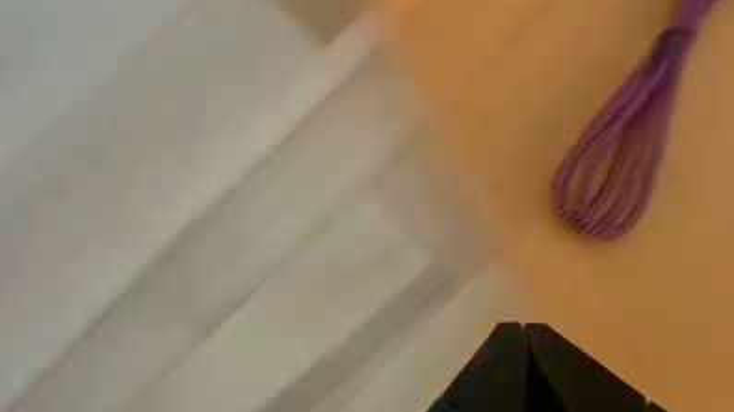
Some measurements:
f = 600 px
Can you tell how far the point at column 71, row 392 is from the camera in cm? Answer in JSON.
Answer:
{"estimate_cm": 19.5}
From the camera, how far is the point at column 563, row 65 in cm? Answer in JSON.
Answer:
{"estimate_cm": 20.7}
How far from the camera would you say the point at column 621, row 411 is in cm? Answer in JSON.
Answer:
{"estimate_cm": 6.6}
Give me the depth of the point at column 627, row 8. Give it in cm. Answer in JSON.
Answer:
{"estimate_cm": 21.0}
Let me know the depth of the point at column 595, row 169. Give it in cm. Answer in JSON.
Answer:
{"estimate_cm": 19.6}
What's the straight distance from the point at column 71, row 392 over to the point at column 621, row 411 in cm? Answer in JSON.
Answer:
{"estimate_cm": 18.0}
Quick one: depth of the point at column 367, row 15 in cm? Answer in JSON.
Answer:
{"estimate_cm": 21.6}
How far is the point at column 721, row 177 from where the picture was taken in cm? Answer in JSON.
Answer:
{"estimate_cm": 19.3}
